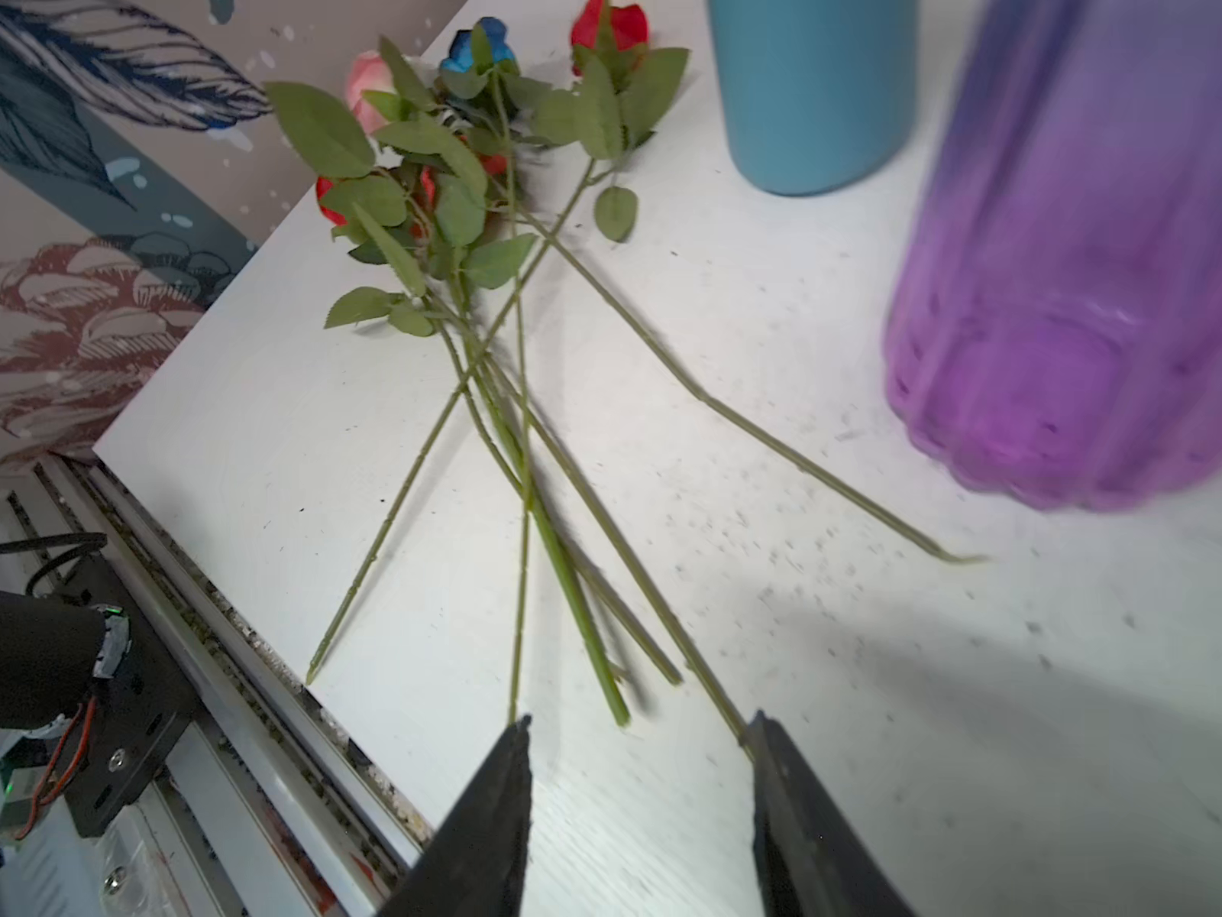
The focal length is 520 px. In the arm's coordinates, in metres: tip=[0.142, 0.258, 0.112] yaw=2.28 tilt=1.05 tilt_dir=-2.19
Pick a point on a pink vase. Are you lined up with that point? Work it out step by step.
Pink vase: at (1136, 278)
Spot straight below the gripper: (753, 758)
Gap right in the picture ≈ 0.106 m
Gap up in the picture ≈ 0.075 m
Picture right, in the arm's axes = (cos(yaw), sin(yaw)) = (cos(2.28), sin(2.28)) = (-0.651, 0.759)
Picture up, in the arm's axes = (-sin(yaw), cos(yaw)) = (-0.759, -0.651)
Move = gap right * picture right + gap up * picture up = 0.106 * (-0.651, 0.759) + 0.075 * (-0.759, -0.651) = (-0.126, 0.032) m
Target = tip + move = (0.142, 0.258) + (-0.126, 0.032) = (0.016, 0.290) m
Distance to move = sqrt((-0.126)^2 + 0.032^2) = 0.130 m
Lined up (within 0.02 m)? 0.130 >= 0.02, so no
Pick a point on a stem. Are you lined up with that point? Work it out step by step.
Stem: at (708, 399)
Spot straight below the gripper: (753, 758)
Gap right in the picture ≈ -0.004 m
Gap up in the picture ≈ 0.139 m
Picture right, in the arm's axes = (cos(yaw), sin(yaw)) = (cos(2.28), sin(2.28)) = (-0.651, 0.759)
Picture up, in the arm's axes = (-sin(yaw), cos(yaw)) = (-0.759, -0.651)
Move = gap right * picture right + gap up * picture up = -0.004 * (-0.651, 0.759) + 0.139 * (-0.759, -0.651) = (-0.103, -0.094) m
Target = tip + move = (0.142, 0.258) + (-0.103, -0.094) = (0.039, 0.164) m
Distance to move = sqrt((-0.103)^2 + (-0.094)^2) = 0.139 m
Lined up (within 0.02 m)? 0.139 >= 0.02, so no
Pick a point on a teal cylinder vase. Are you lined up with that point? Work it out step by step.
Teal cylinder vase: at (815, 62)
Spot straight below the gripper: (753, 758)
Gap right in the picture ≈ 0.070 m
Gap up in the picture ≈ 0.243 m
Picture right, in the arm's axes = (cos(yaw), sin(yaw)) = (cos(2.28), sin(2.28)) = (-0.651, 0.759)
Picture up, in the arm's axes = (-sin(yaw), cos(yaw)) = (-0.759, -0.651)
Move = gap right * picture right + gap up * picture up = 0.070 * (-0.651, 0.759) + 0.243 * (-0.759, -0.651) = (-0.230, -0.105) m
Target = tip + move = (0.142, 0.258) + (-0.230, -0.105) = (-0.088, 0.153) m
Distance to move = sqrt((-0.230)^2 + (-0.105)^2) = 0.253 m
Lined up (within 0.02 m)? 0.253 >= 0.02, so no
